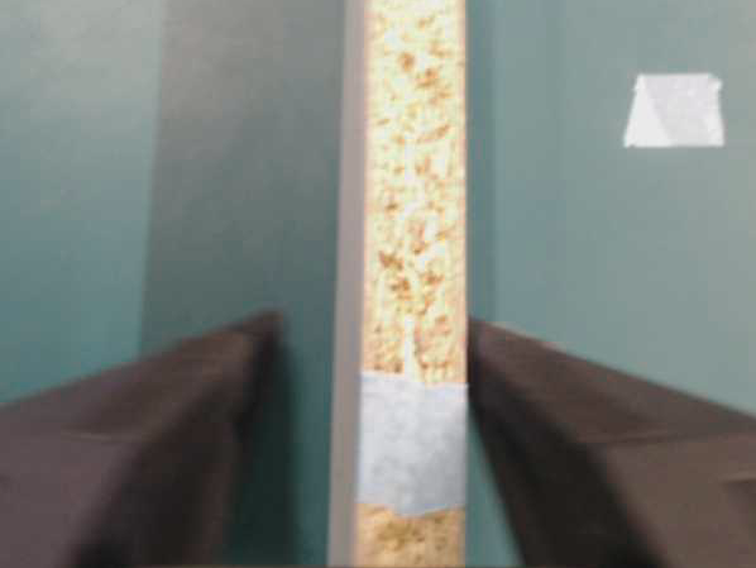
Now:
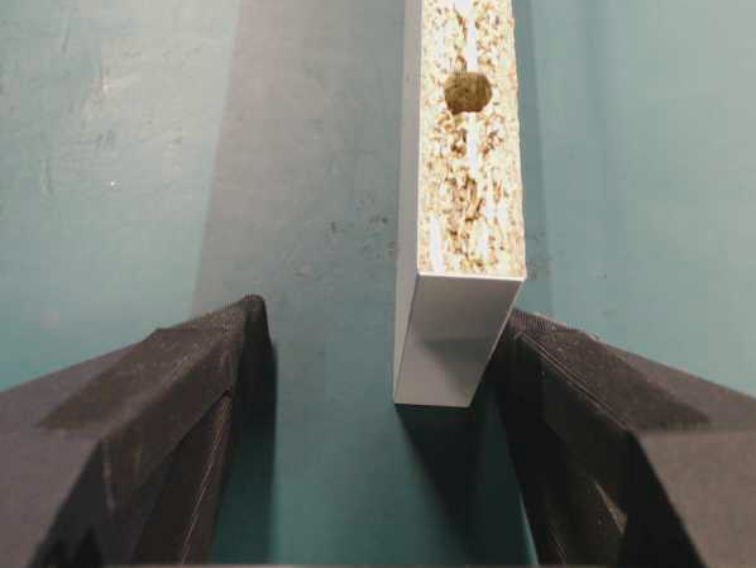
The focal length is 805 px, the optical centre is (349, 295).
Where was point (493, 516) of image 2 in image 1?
out of view
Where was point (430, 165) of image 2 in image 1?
moved
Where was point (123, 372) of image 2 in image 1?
on the gripper
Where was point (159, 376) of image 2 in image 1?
on the gripper
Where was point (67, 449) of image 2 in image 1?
on the gripper
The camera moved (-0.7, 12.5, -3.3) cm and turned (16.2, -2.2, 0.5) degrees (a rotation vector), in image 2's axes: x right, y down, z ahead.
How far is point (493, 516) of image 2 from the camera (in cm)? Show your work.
In image 1: out of view, so can't triangulate
Depth by eye ≈ 15.1 cm
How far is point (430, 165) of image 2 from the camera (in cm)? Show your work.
In image 1: it moved, so can't triangulate
Depth by eye ≈ 12.1 cm
